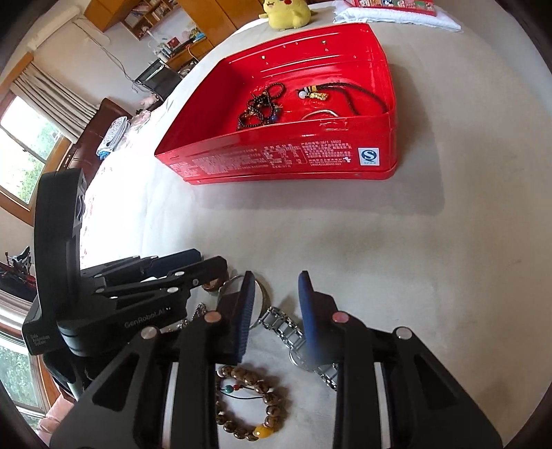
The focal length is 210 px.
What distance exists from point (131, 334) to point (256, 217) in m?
0.14

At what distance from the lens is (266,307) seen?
0.518 feet

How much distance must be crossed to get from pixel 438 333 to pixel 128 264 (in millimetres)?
252

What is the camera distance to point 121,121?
1560 millimetres

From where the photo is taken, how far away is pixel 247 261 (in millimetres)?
181

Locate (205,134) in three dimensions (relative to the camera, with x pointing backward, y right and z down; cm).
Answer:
(-27.3, -10.3, -13.3)

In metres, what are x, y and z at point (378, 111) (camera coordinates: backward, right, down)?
(-0.182, 0.108, -0.122)

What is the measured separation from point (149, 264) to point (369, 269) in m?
0.18

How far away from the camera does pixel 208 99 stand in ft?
0.87

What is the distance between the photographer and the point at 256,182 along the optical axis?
0.21m

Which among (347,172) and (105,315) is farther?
(347,172)

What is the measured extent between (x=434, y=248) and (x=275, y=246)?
0.415 ft

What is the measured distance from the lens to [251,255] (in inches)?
7.16

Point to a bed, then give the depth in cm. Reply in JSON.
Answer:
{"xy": [430, 224], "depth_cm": 12.8}

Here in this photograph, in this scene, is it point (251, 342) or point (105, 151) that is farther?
point (105, 151)

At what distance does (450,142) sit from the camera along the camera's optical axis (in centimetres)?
13.8

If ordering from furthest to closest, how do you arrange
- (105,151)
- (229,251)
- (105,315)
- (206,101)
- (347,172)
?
(105,151), (206,101), (229,251), (347,172), (105,315)

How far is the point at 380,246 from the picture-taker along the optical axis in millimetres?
140
